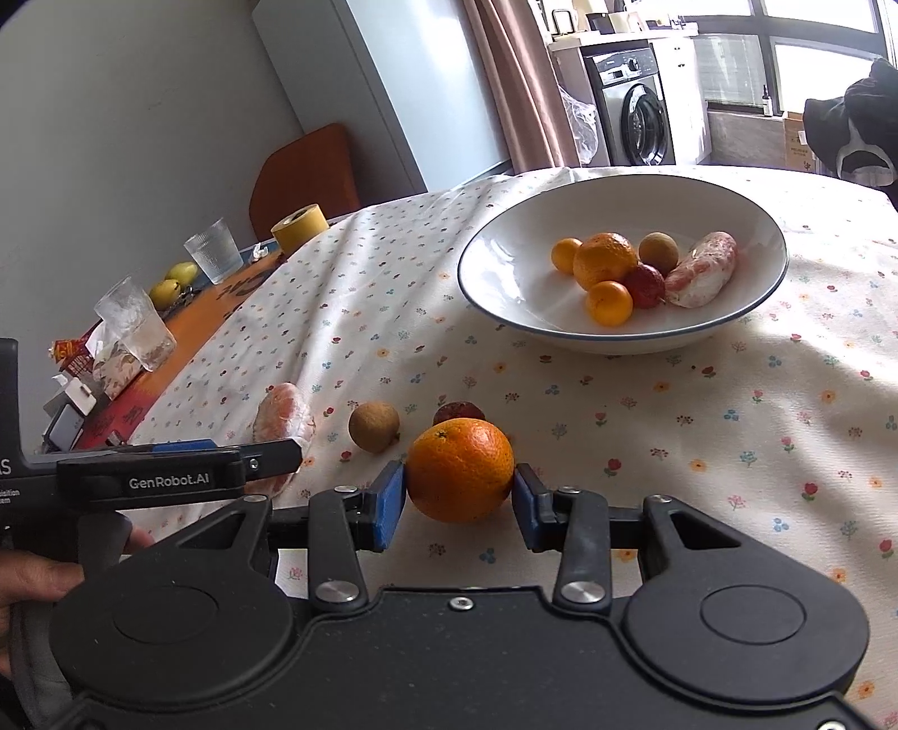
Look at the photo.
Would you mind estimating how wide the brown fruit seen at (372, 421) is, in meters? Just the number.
0.026
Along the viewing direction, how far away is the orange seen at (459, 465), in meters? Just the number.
0.126
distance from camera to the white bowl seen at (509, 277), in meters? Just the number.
0.271
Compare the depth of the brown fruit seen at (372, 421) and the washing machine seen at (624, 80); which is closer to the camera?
brown fruit
